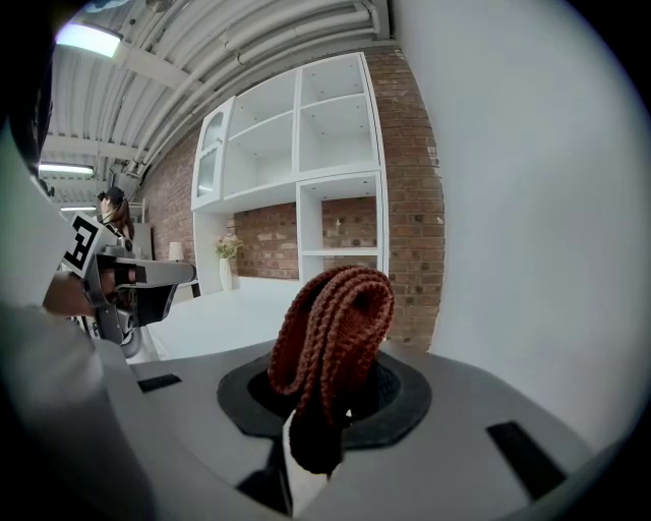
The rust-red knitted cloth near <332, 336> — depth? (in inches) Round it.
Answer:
2 in.
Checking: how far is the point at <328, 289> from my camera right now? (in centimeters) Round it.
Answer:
6 cm.
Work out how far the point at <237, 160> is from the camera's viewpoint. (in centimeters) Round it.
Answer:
68 cm.
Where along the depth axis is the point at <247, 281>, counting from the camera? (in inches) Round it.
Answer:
37 in.
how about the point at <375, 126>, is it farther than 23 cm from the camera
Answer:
Yes.
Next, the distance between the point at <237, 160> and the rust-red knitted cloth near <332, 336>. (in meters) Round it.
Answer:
0.97 m.
